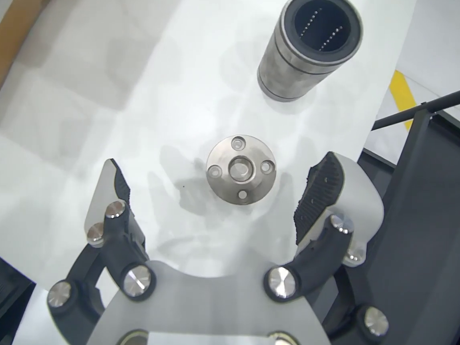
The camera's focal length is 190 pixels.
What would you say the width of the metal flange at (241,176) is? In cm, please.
5.6 cm
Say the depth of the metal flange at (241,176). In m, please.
0.157 m
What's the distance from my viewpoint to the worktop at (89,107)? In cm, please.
18.3 cm
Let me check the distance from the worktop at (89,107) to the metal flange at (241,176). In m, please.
0.158 m
